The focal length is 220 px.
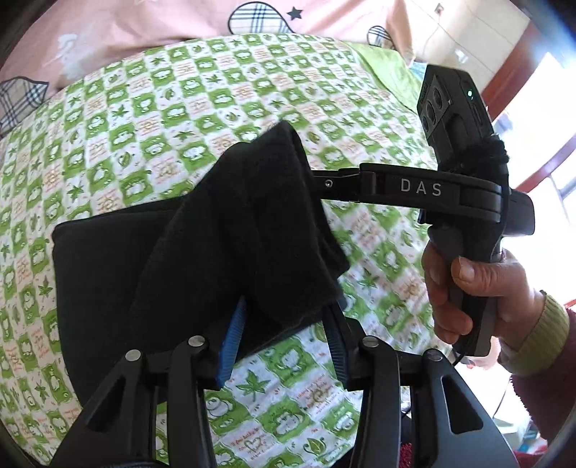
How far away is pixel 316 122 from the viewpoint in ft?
1.027

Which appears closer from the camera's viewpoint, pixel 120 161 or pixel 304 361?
pixel 304 361

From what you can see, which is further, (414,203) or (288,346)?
(288,346)

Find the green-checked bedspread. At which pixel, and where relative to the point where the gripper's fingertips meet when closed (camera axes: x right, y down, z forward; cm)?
(151,119), offset (-18.8, -21.0, 11.0)

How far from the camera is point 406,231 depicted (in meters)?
0.260

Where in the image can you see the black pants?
(108, 259)

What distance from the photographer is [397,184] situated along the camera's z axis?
0.308 ft

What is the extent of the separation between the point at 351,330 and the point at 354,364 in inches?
0.74

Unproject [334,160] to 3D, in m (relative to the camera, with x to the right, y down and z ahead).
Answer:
(0.072, -0.114, 0.288)

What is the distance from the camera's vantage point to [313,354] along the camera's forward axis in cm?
18.9

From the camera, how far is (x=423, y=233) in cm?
26.3

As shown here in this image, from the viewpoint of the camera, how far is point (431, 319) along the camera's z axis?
0.723ft

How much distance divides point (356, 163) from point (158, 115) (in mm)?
297

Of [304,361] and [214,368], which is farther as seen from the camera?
[304,361]

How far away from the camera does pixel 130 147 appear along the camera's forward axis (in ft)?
0.715

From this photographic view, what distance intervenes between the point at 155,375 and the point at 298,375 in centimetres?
15.2

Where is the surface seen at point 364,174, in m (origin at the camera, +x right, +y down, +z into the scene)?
(0.040, -0.033, 0.101)

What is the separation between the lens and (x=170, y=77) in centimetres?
25.3

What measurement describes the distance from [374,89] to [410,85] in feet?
0.803
